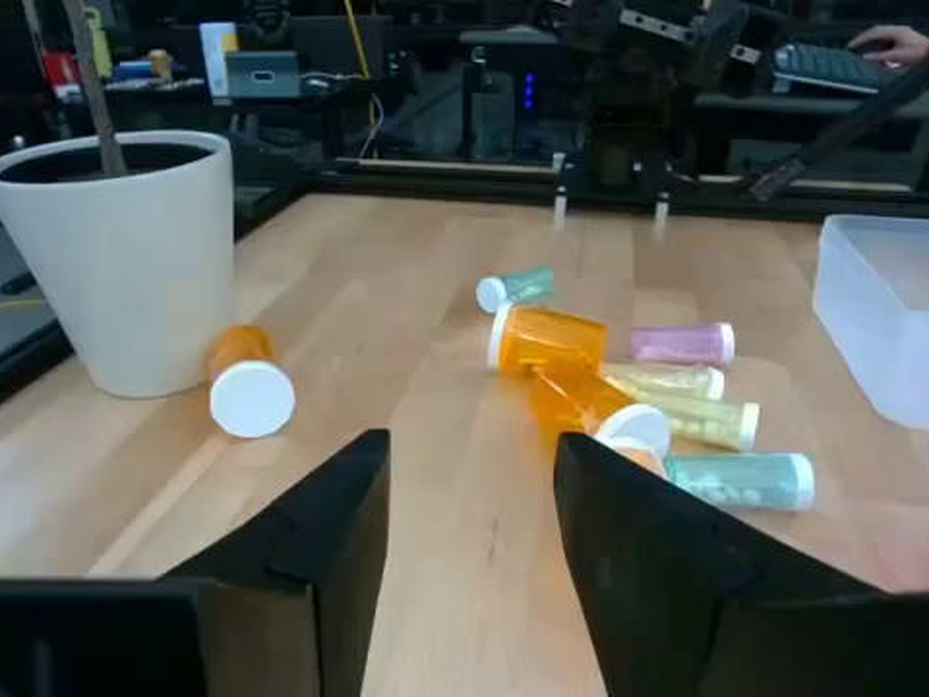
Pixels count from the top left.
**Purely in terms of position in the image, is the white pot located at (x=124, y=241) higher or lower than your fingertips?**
Higher

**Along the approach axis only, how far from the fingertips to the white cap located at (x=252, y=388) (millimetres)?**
220 mm

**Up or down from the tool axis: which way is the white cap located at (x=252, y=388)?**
Down

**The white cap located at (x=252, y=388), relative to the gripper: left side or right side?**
Left

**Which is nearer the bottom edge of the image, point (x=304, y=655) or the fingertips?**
Point (x=304, y=655)

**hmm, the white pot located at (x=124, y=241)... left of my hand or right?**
Left

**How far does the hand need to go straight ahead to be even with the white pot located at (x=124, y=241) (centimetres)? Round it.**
24 cm

